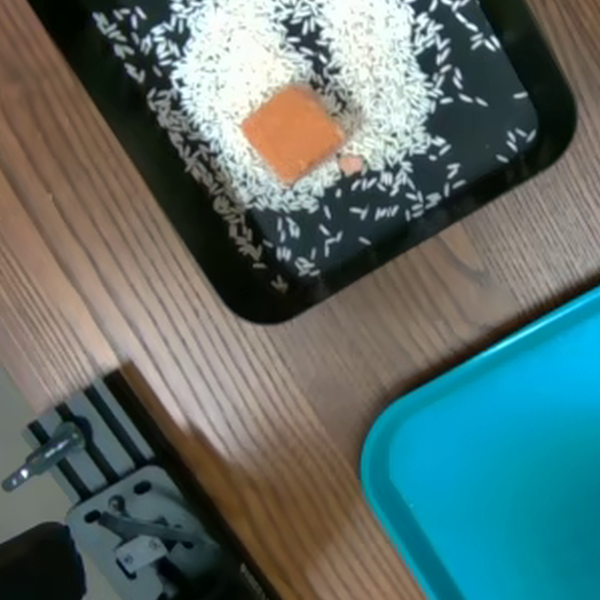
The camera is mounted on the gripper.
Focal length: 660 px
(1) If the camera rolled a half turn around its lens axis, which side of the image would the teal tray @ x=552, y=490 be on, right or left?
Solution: left
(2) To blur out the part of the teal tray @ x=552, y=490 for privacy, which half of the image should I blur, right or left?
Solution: right
